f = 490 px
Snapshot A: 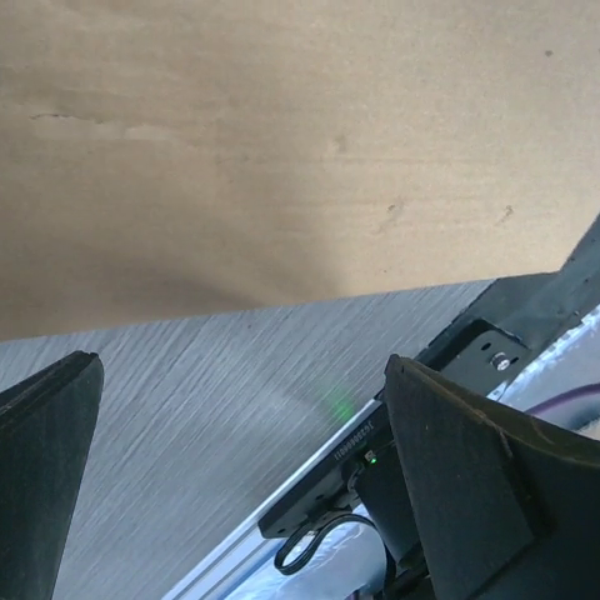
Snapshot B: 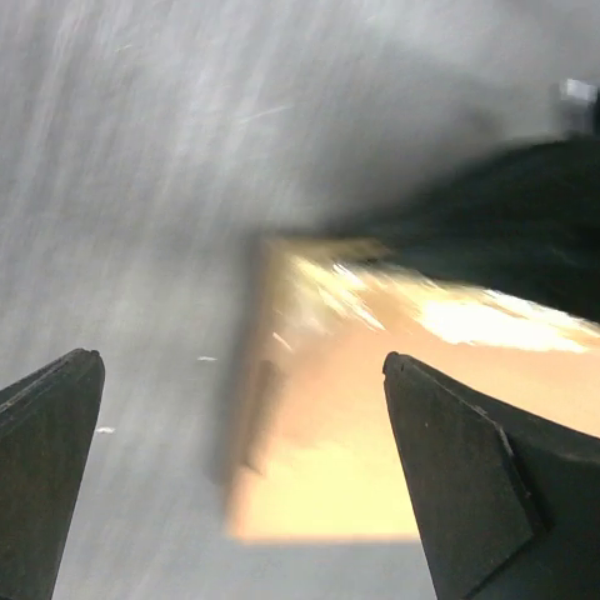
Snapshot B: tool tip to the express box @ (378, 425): 4.9 inches
